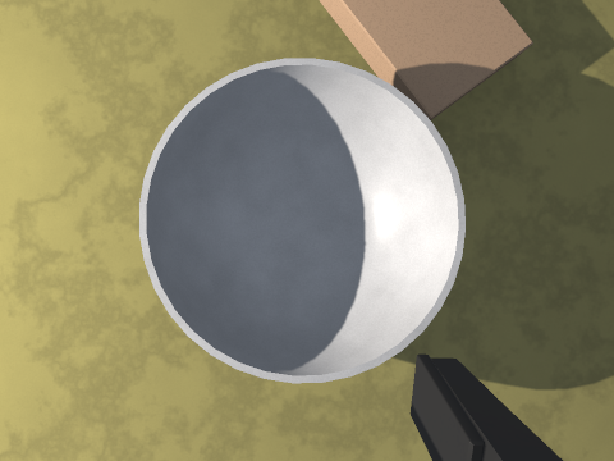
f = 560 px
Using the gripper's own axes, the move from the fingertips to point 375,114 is 71 mm to the right, 40 mm up and 158 mm forward.
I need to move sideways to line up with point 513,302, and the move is 146 mm to the right.
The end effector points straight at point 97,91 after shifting 64 mm to the left and 49 mm up.
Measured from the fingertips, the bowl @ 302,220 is 175 mm away.
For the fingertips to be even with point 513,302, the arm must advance 159 mm.
